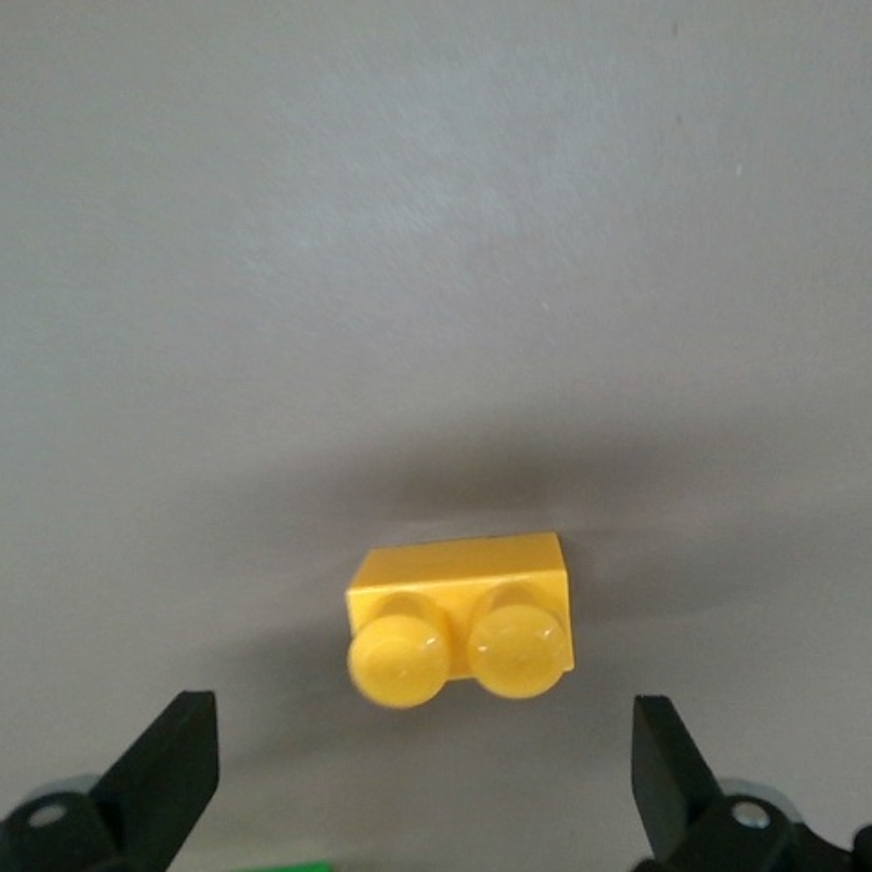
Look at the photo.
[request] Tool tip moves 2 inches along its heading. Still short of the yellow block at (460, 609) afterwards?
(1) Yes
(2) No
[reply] (2)
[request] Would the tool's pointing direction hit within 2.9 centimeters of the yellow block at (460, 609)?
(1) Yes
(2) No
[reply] (1)
